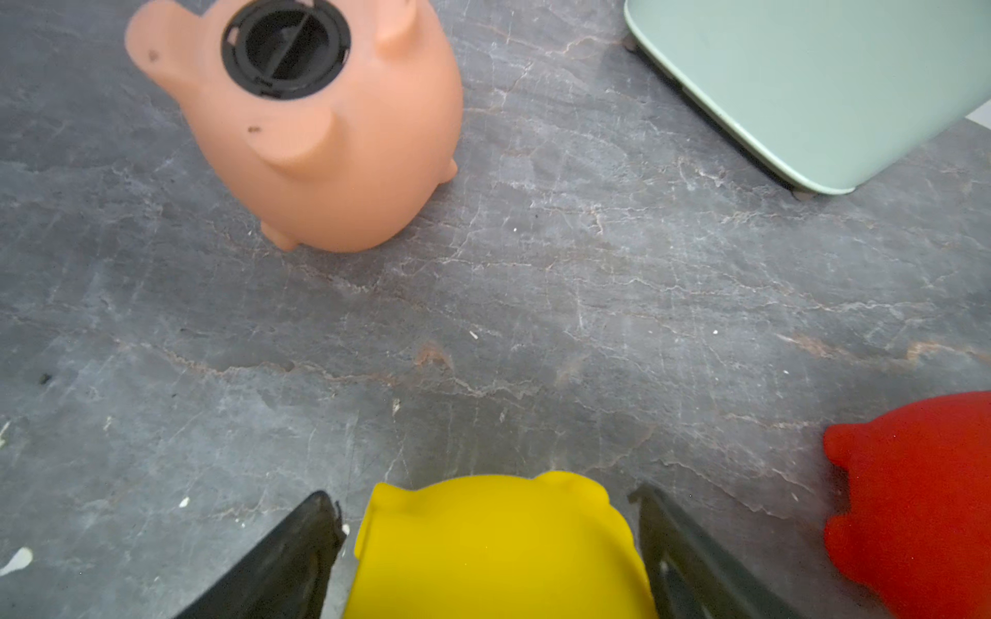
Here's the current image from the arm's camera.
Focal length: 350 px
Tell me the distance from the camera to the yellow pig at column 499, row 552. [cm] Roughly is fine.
8 centimeters
